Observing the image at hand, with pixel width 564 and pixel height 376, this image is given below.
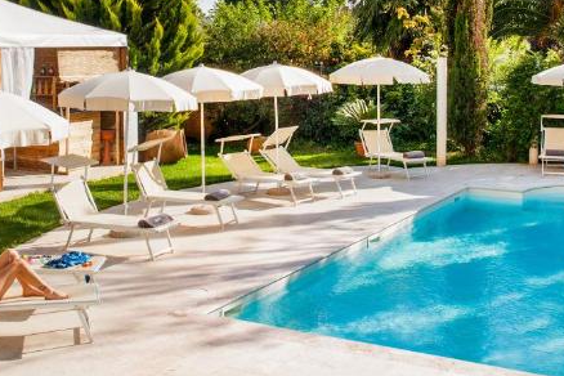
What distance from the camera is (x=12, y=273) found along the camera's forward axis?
7188mm

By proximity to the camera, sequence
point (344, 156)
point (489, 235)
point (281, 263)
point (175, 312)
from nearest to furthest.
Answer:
point (175, 312) → point (281, 263) → point (489, 235) → point (344, 156)

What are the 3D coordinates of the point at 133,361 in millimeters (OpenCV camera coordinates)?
(-1166, 1340, 6670)

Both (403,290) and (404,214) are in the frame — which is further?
(404,214)

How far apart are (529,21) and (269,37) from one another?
47.2 feet

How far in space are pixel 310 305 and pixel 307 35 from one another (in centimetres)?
1479

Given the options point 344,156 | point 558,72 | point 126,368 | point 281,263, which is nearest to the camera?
point 126,368

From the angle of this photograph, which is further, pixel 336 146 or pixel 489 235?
pixel 336 146

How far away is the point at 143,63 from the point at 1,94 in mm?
11477

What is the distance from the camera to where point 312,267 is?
10150 mm

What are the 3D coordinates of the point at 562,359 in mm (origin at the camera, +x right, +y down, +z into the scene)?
(2484, 1515, 7896)

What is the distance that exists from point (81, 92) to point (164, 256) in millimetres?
3139

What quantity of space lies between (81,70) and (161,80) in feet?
24.7

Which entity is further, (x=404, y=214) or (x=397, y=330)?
(x=404, y=214)

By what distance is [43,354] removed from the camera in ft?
22.4

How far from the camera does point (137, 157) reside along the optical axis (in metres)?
16.8

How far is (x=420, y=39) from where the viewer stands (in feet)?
97.1

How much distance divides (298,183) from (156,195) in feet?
14.3

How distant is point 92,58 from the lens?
62.9 feet

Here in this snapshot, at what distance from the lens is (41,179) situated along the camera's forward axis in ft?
53.8

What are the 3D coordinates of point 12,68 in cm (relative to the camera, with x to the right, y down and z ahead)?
(-493, -217, 1508)

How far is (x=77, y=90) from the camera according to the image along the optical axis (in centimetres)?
1212

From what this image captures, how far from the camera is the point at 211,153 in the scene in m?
20.9
